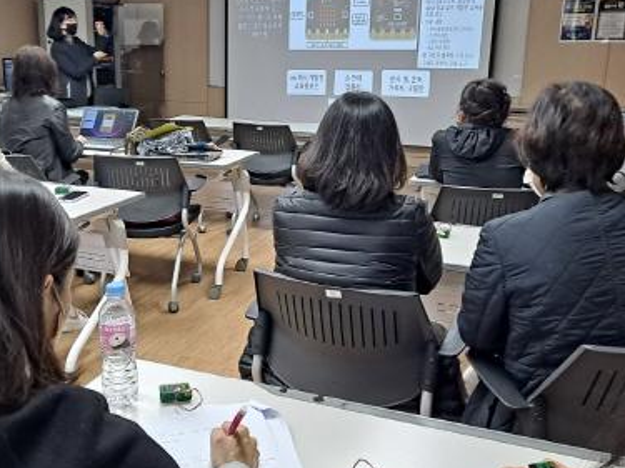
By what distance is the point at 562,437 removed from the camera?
1711 mm

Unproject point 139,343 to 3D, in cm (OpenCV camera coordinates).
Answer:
(-88, 56, 340)

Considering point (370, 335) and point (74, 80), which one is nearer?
point (370, 335)

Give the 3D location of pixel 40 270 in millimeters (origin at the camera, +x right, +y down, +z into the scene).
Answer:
(-343, 46, 838)

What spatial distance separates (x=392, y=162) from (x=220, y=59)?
6461mm

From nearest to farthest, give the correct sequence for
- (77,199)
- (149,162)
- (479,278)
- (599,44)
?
1. (479,278)
2. (77,199)
3. (149,162)
4. (599,44)

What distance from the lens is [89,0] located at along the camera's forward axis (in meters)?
7.81

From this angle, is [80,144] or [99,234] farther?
[80,144]

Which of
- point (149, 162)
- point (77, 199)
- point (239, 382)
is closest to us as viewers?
point (239, 382)

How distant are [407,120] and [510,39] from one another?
4.14 ft

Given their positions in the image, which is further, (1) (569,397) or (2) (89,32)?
(2) (89,32)

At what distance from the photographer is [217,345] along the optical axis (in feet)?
11.3

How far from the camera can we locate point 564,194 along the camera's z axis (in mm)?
1761

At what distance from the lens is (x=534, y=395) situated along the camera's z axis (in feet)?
5.51

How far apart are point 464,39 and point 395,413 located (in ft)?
19.8

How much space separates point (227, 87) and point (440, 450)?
688 centimetres

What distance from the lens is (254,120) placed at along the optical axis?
25.2ft

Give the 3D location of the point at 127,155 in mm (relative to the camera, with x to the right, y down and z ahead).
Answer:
(-1094, -464, 3955)

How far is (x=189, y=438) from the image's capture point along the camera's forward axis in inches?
49.8

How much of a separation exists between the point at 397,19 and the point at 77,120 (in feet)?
10.9

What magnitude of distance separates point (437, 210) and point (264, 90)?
465 cm

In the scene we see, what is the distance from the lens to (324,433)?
1.32m

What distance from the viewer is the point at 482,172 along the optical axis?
3.88m
